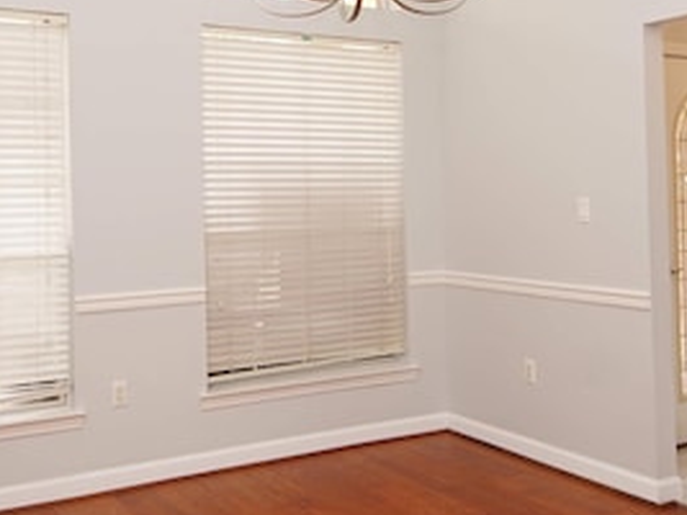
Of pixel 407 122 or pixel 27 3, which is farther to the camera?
pixel 407 122

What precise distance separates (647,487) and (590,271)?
0.95 m

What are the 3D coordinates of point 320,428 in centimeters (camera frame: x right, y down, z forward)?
(-12, 88, 455)

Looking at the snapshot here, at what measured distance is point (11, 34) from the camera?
3670 millimetres

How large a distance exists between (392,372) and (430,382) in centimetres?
28

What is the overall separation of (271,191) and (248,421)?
1145mm

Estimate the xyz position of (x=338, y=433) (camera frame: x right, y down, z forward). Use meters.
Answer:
(-0.03, 0.91, 4.59)

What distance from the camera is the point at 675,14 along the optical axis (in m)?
3.47

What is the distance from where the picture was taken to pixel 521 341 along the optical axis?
441 cm

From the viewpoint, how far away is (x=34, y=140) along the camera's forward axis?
3751mm

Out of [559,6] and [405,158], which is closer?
[559,6]

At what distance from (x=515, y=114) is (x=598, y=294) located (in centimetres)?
101

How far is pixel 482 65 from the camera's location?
14.8 ft

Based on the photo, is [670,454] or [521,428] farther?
[521,428]

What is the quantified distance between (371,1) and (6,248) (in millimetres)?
2262

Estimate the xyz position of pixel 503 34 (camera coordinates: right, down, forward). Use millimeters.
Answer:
(829, -1163, 4363)

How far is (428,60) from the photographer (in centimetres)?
477

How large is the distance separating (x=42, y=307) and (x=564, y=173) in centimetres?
247

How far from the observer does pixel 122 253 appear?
12.9ft

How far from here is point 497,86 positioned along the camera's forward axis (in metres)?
4.41

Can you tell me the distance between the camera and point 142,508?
12.4 feet
